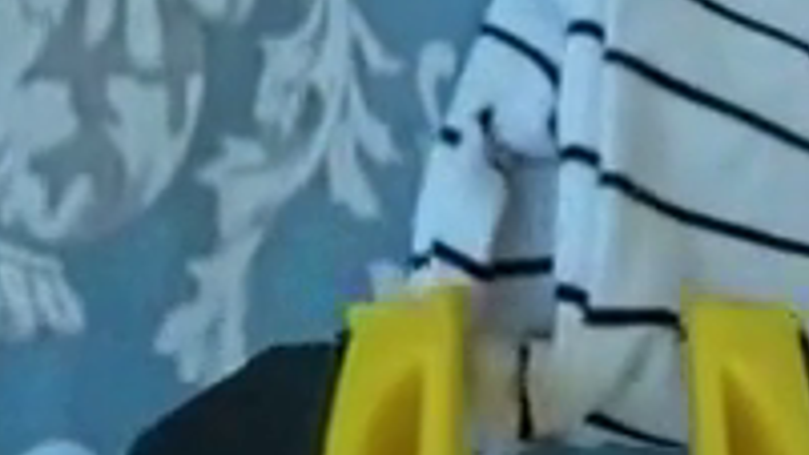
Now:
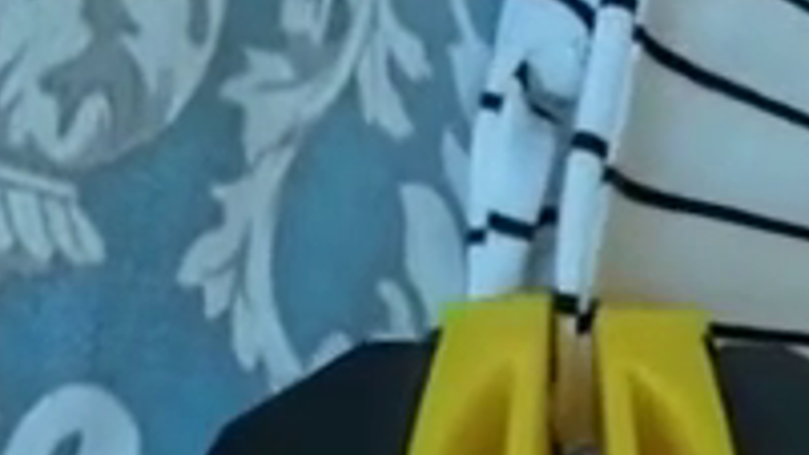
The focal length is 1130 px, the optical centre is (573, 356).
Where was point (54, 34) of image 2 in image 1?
[42, 122]
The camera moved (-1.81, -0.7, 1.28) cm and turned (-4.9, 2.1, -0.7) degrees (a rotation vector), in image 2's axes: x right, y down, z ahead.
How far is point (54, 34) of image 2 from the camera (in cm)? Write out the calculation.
Same point in image 1: (42, 122)
Lens distortion: too large to triangulate
Depth by eye: about 17.4 cm
